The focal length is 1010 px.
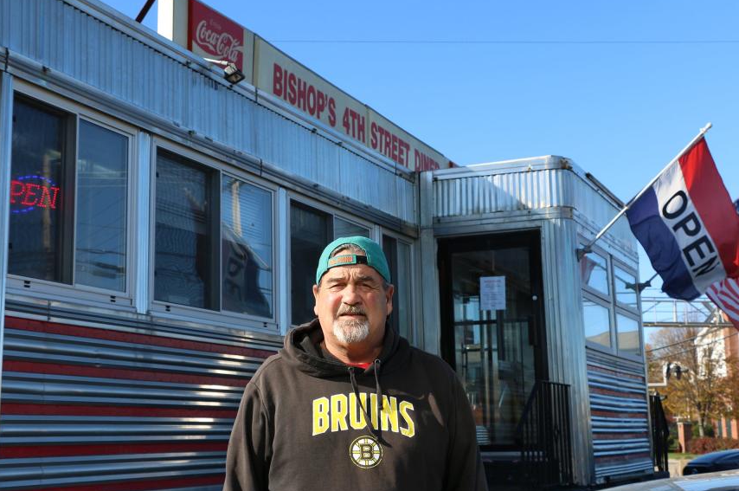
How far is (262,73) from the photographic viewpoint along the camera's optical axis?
10.7m

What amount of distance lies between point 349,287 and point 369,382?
0.30 m

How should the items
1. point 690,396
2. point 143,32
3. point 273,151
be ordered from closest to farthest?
1. point 143,32
2. point 273,151
3. point 690,396

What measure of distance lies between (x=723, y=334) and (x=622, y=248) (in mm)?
50651

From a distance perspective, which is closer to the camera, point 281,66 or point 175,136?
point 175,136

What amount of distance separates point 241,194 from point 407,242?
3006 millimetres

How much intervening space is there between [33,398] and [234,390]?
6.21 feet

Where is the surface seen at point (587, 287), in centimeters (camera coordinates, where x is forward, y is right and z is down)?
(1037, 223, 43)

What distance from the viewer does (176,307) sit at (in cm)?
657

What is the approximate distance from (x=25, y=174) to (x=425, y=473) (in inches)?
138

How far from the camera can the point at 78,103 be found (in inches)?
234

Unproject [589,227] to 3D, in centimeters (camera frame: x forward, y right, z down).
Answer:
(1054, 229, -19)

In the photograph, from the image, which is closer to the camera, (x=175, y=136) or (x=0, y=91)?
(x=0, y=91)

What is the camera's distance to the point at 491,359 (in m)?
10.1

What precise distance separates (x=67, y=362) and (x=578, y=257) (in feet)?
19.0

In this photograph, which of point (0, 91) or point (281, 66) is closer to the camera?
point (0, 91)

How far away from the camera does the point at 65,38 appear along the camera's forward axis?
587cm

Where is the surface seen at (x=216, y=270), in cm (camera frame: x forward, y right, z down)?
(708, -107, 18)

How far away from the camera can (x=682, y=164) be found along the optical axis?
33.6ft

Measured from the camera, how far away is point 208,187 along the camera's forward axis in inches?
282

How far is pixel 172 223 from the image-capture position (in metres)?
6.76

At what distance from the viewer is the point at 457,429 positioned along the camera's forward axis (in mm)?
3094

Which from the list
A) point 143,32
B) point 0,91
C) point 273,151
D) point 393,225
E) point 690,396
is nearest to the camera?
point 0,91
